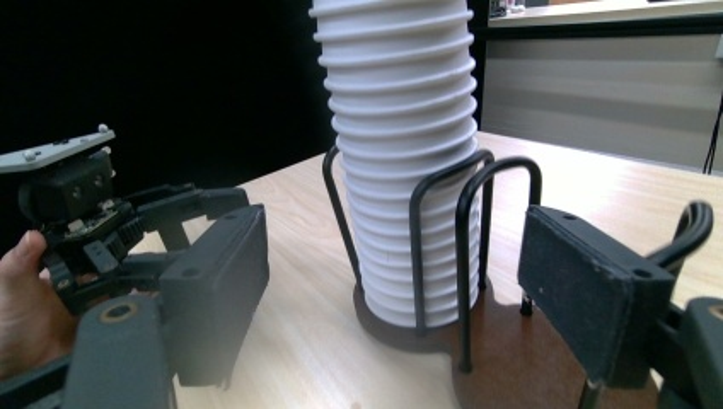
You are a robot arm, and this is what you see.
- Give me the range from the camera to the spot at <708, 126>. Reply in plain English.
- The spot at <708, 126> lies at roughly 114.4 centimeters from the camera.
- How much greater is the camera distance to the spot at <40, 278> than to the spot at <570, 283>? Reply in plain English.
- The spot at <40, 278> is farther from the camera than the spot at <570, 283> by 15.6 centimeters.
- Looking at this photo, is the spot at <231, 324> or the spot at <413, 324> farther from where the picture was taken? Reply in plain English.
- Comparing the spot at <231, 324> with the spot at <413, 324>, the object at greater depth is the spot at <413, 324>.
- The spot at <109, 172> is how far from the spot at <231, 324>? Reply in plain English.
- The straight-line distance between the spot at <231, 324> and the spot at <109, 172> is 25.5 centimeters.
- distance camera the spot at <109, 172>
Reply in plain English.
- The distance from the camera to the spot at <109, 172> is 26.9 centimeters.
